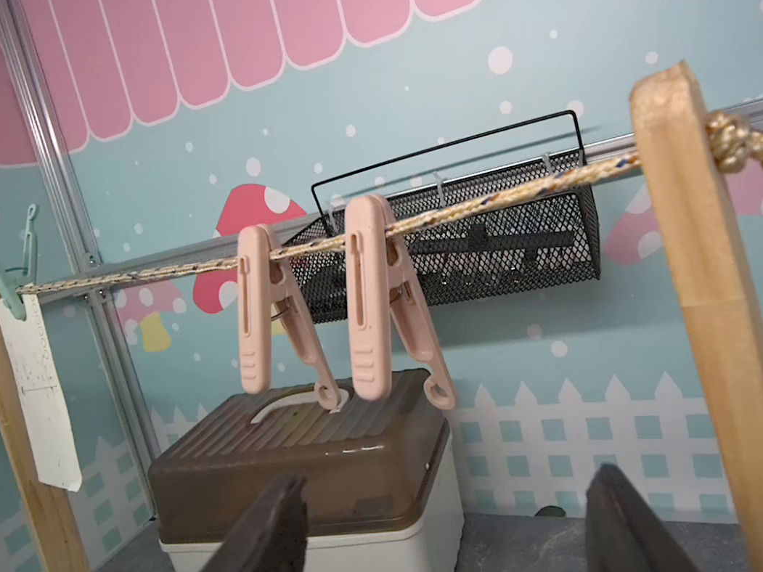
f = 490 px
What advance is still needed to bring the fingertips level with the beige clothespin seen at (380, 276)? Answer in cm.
About 6.8 cm.
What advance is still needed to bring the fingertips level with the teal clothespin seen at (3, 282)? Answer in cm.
About 23.0 cm.
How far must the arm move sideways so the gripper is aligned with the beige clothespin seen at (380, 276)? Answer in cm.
2.0 cm left, roughly.
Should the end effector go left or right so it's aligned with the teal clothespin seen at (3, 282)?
It's left for the teal clothespin seen at (3, 282).
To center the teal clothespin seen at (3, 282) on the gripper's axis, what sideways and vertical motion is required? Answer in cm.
It's 31.3 cm left and 9.5 cm down in the gripper's frame.
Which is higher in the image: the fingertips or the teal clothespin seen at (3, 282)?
In the image, the teal clothespin seen at (3, 282) appears higher than the fingertips.
